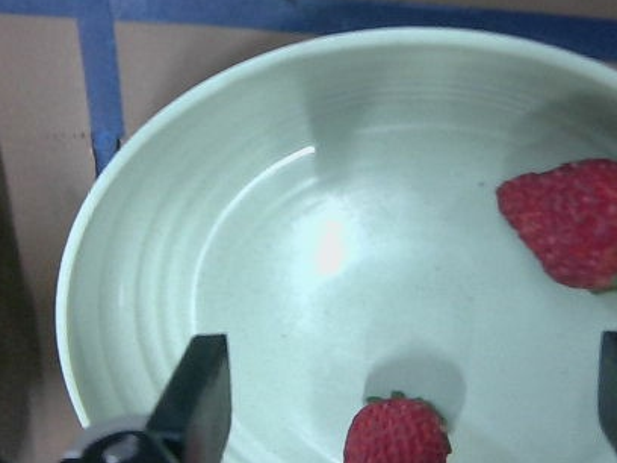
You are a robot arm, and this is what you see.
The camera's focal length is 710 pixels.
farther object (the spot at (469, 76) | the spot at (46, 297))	the spot at (46, 297)
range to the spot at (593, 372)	7.7 in
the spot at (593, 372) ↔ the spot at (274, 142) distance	4.3 in
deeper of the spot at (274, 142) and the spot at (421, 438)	the spot at (421, 438)
